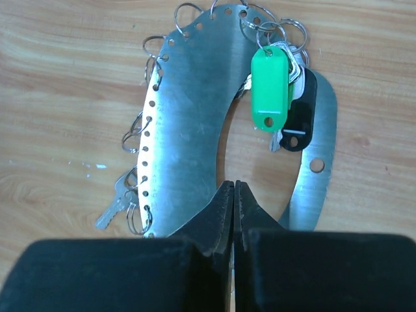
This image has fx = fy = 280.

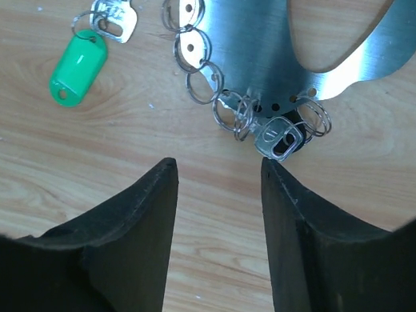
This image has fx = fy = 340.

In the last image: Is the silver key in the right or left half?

left

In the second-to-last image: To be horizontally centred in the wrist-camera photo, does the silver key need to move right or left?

right

